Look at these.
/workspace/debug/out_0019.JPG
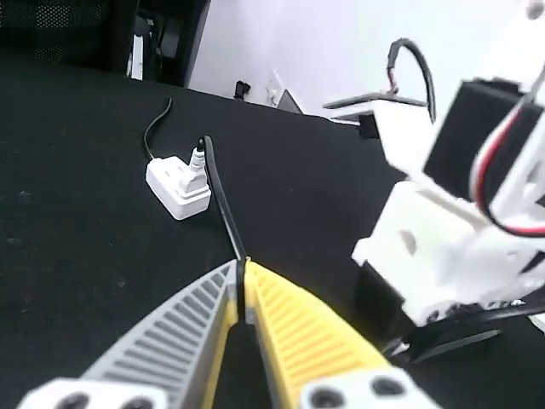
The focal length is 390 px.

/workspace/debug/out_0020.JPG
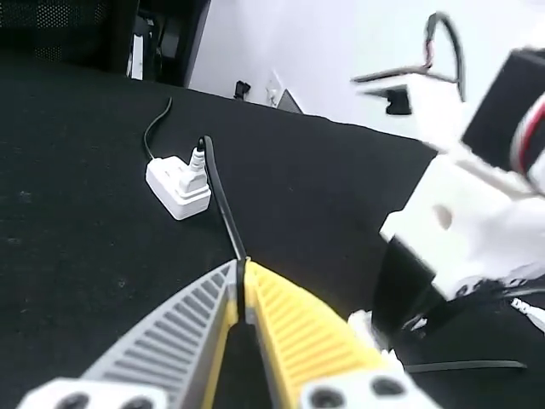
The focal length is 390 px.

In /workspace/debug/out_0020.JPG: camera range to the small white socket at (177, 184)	27 centimetres
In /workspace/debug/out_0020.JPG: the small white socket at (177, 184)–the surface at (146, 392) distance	21 centimetres
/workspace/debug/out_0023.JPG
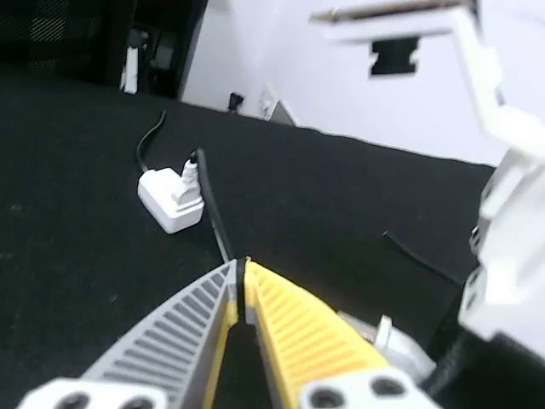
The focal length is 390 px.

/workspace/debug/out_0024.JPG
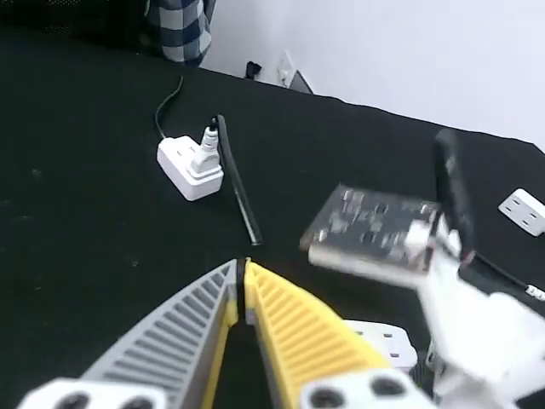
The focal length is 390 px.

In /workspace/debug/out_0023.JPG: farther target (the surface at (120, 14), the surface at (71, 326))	the surface at (120, 14)
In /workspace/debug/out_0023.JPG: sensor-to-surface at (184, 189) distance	26 centimetres
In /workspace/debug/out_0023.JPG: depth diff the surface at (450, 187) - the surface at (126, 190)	22 centimetres
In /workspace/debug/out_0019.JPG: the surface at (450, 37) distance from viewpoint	78 centimetres
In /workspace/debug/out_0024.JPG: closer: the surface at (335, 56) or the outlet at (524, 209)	the outlet at (524, 209)
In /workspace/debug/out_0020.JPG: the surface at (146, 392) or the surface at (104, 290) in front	the surface at (146, 392)
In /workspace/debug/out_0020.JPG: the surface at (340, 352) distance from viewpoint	9 centimetres
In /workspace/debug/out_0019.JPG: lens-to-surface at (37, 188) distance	25 centimetres
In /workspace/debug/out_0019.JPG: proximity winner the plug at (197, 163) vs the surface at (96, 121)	the plug at (197, 163)
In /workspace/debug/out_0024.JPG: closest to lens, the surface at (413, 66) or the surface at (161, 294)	the surface at (161, 294)
